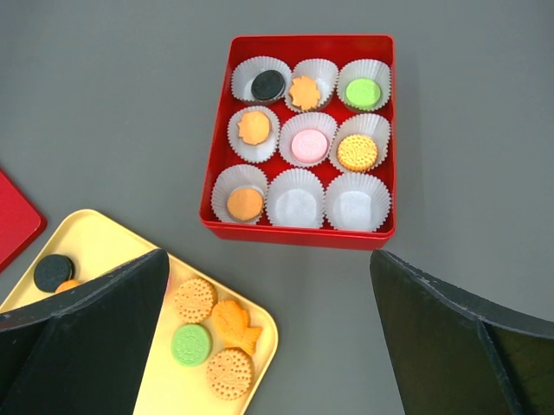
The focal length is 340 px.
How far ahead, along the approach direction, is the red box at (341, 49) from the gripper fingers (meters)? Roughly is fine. Roughly 0.35 m.
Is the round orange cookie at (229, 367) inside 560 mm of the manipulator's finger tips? Yes.
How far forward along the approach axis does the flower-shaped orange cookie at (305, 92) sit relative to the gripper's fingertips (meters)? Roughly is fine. Roughly 0.31 m.
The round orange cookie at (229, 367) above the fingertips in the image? No.
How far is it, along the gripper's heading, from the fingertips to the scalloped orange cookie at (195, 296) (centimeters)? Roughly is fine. Around 9 cm forward.
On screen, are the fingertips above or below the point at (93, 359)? The fingertips appear above the point at (93, 359) in the frame.
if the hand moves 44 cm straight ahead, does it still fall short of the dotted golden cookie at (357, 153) No.
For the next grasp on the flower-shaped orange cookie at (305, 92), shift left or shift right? Right, I think.
